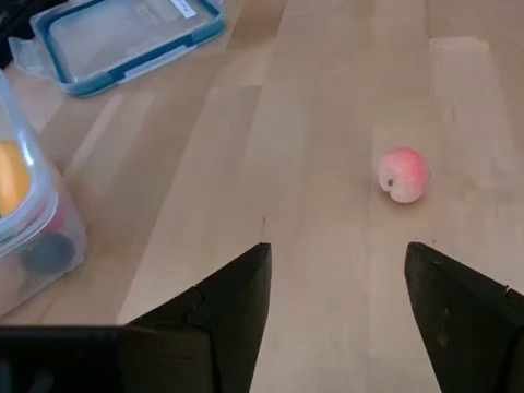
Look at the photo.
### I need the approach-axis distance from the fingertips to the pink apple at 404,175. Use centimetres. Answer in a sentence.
The axial distance from the jaws to the pink apple at 404,175 is 9.9 centimetres.

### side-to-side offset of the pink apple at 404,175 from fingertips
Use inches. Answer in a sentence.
The TCP must translate sideways to align with the pink apple at 404,175, by 1.7 inches right.

